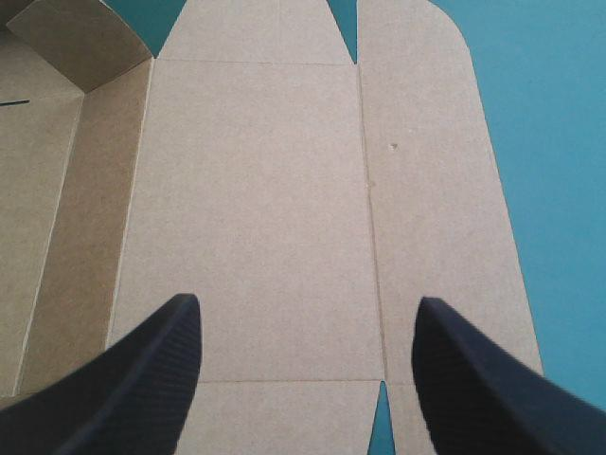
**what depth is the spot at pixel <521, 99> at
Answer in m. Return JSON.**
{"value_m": 0.390}

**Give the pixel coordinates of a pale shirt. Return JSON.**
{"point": null}

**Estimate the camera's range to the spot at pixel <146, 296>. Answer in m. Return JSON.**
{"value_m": 0.329}

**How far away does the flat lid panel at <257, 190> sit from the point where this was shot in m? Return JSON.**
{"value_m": 0.372}

